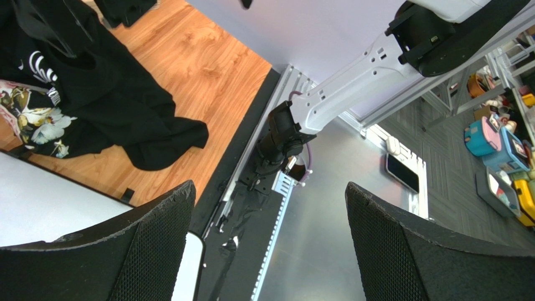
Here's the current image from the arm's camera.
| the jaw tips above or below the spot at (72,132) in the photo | below |
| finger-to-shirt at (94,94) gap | 35.6 cm |
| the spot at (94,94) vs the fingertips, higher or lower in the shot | higher |
